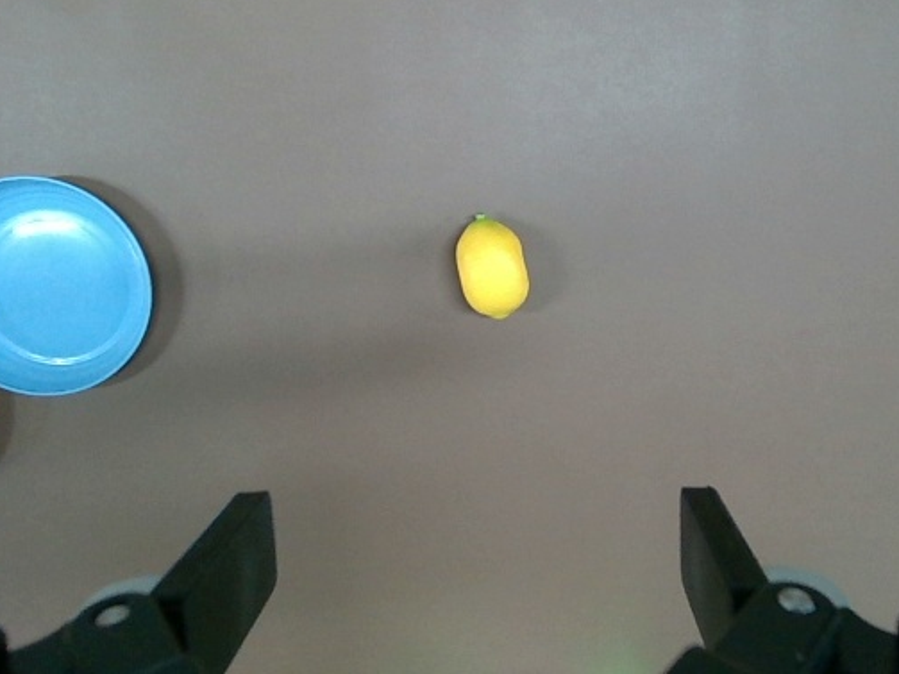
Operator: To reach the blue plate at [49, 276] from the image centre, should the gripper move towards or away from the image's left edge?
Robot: Towards
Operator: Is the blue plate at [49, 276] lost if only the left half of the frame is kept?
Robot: No
